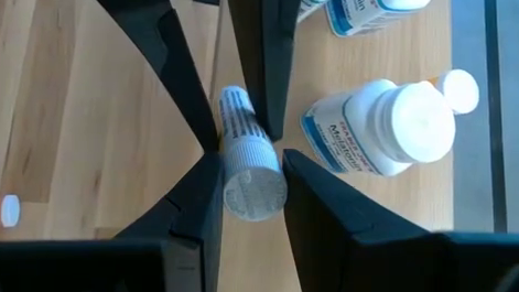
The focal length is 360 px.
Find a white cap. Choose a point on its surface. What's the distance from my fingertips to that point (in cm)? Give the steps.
Where the fingertips would meet: pixel (254, 165), depth ≈ 10.9 cm
White cap: pixel (10, 202), depth ≈ 32.2 cm
Forward = object depth - fingertip depth = 32.2 - 10.9 = 21.3 cm
Right of the fingertips ≈ -20.2 cm
Down from the fingertips ≈ 7.1 cm
Distance = √(forward² + right² + down²) = √(21.3² + (-20.2)² + 7.1²) = 30.2 cm
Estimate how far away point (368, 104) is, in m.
0.192
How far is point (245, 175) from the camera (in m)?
0.093
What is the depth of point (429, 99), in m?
0.179
